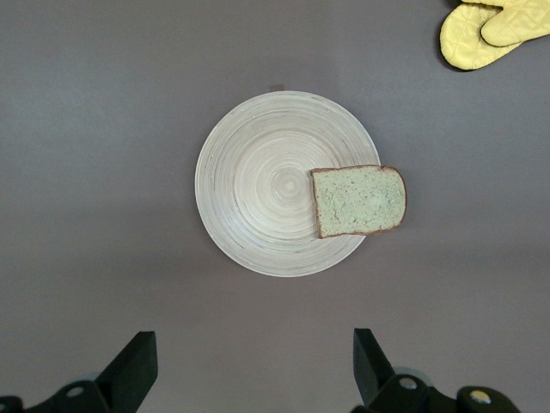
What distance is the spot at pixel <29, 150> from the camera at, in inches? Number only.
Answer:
22.2
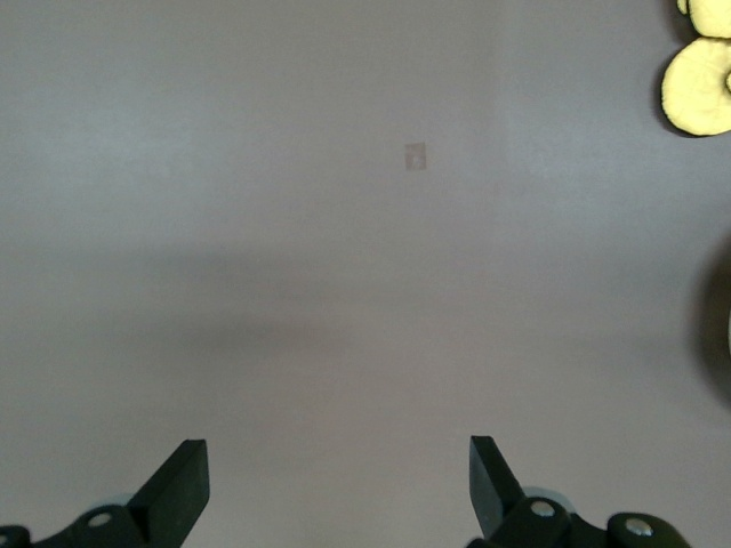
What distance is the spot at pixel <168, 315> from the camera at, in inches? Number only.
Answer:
21.7
